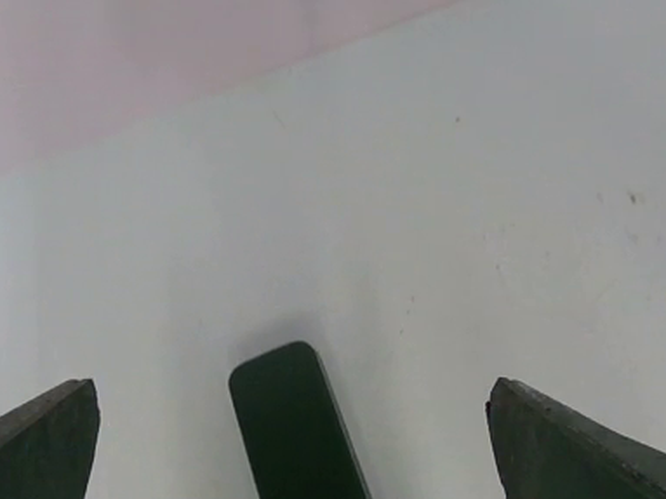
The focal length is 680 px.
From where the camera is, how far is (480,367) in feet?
1.561

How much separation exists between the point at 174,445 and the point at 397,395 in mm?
178

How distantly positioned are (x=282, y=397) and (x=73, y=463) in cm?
35.2

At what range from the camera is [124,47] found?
594 mm

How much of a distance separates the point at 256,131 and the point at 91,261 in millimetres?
193

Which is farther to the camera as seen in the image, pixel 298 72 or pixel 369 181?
pixel 298 72

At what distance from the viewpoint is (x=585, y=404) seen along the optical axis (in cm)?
44.6

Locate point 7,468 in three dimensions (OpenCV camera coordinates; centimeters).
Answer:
(-5.1, 3.4, 10.0)

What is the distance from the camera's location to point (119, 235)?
24.55 inches

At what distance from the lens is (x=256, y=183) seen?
60.5 cm

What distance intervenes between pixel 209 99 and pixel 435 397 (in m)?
0.366

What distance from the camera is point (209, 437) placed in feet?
1.662

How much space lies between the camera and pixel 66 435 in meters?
0.126

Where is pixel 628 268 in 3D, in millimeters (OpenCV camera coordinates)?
(204, 14, 481)

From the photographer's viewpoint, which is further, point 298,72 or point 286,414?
point 298,72

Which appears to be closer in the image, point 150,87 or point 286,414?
point 286,414

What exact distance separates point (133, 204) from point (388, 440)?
33.2 centimetres

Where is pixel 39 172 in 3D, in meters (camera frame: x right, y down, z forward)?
(-0.301, -0.078, 0.690)

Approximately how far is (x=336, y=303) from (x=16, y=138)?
0.365m

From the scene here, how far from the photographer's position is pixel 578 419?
0.387ft

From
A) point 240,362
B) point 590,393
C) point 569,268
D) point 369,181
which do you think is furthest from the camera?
point 369,181

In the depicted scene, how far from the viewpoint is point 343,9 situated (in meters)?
0.613

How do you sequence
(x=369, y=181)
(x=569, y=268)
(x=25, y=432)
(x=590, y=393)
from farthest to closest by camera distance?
(x=369, y=181) → (x=569, y=268) → (x=590, y=393) → (x=25, y=432)
